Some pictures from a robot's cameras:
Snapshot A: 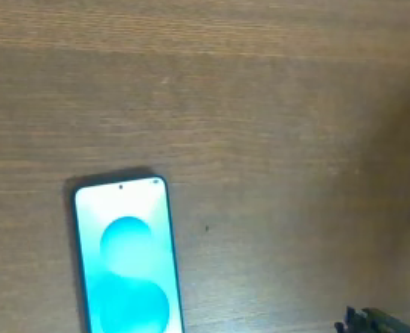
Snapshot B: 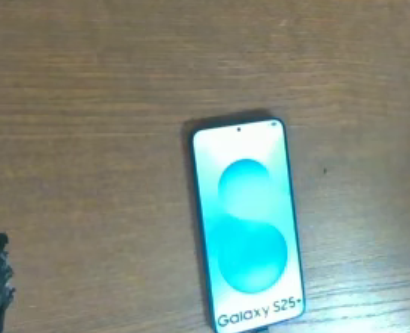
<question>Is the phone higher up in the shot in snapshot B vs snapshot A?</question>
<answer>yes</answer>
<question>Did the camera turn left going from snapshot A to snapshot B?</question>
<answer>yes</answer>
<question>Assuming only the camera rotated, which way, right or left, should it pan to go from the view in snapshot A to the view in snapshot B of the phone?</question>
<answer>left</answer>
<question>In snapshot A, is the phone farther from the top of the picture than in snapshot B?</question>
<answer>yes</answer>
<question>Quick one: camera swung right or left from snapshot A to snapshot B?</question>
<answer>left</answer>
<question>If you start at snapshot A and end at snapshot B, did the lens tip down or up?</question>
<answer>down</answer>
